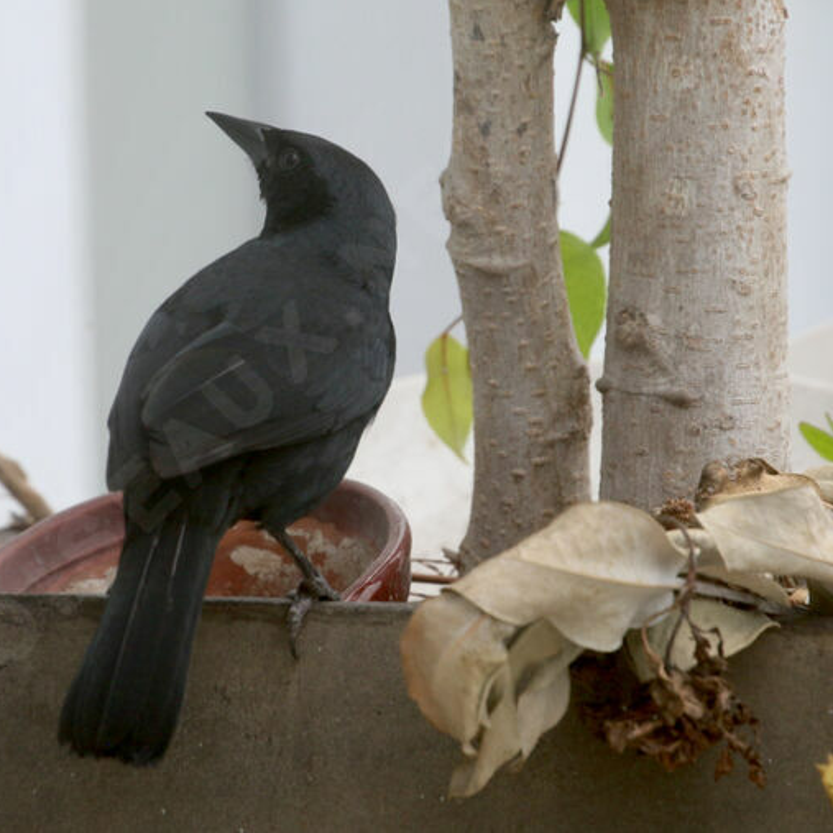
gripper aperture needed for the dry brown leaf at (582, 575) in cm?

4.5

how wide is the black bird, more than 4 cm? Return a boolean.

True

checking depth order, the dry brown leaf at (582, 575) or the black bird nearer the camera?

dry brown leaf

